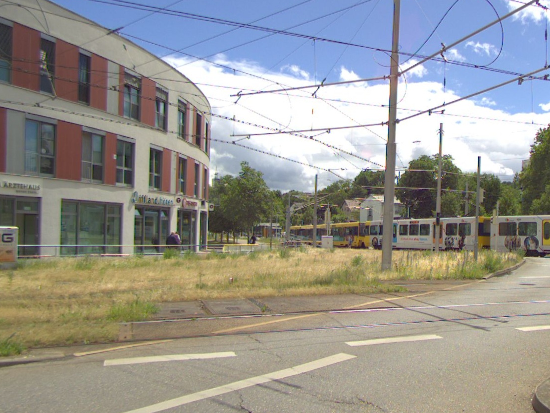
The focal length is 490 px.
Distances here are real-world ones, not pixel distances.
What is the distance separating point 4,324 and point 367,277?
30.1ft

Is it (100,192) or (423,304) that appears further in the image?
(100,192)

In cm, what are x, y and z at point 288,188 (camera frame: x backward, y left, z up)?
(-6409, -189, 219)

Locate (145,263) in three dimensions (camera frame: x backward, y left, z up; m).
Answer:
(-19.17, 4.82, -2.07)

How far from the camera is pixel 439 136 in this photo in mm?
40429

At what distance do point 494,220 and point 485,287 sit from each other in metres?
27.1

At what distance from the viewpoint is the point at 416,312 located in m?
8.51

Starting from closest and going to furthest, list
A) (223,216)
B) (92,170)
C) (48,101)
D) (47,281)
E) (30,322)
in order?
(30,322), (47,281), (48,101), (92,170), (223,216)

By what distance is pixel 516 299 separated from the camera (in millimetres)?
10188

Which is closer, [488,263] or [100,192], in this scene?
[488,263]

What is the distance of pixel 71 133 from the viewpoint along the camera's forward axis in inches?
1099

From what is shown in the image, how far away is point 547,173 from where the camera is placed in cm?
7101

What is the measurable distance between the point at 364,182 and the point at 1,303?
34.6 meters

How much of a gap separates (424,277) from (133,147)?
22.8m

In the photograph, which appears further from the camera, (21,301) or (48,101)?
(48,101)

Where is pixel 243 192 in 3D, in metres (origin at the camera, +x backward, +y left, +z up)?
(-46.09, 2.79, 1.25)

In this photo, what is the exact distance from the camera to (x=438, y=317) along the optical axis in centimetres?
793

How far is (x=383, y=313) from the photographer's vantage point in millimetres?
8424

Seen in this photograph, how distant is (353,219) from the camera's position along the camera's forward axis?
6203 cm

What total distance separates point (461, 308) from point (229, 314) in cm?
434

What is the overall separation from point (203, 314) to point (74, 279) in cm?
655

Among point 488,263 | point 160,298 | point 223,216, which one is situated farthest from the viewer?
point 223,216

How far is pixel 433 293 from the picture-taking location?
10.9m
